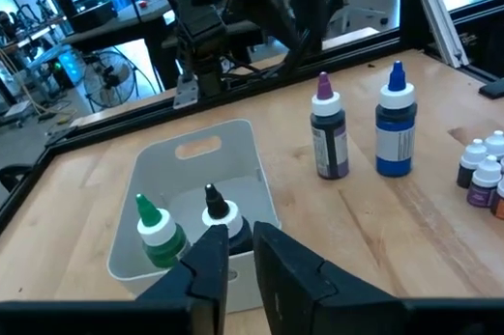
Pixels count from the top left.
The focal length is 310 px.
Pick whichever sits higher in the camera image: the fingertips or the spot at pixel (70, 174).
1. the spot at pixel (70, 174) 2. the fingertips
1. the spot at pixel (70, 174)
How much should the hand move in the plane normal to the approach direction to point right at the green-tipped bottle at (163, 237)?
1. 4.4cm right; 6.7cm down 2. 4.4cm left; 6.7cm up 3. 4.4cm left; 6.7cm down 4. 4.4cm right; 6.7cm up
3. 4.4cm left; 6.7cm down
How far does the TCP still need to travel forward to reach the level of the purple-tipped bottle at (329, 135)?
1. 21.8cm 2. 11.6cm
1. 21.8cm
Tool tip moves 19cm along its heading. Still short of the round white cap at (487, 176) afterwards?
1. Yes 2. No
2. No
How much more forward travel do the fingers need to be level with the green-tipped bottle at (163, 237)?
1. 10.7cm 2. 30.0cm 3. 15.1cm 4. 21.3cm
1. 10.7cm
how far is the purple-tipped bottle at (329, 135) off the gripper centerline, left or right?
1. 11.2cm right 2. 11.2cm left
1. 11.2cm right
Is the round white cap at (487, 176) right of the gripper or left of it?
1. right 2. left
1. right
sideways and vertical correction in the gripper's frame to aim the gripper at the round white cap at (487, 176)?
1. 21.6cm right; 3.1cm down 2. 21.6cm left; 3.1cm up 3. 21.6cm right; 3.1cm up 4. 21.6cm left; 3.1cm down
1. 21.6cm right; 3.1cm down
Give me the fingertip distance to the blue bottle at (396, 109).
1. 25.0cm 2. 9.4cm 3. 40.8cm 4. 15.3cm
1. 25.0cm
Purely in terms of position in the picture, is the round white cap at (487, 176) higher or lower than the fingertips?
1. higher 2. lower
1. higher
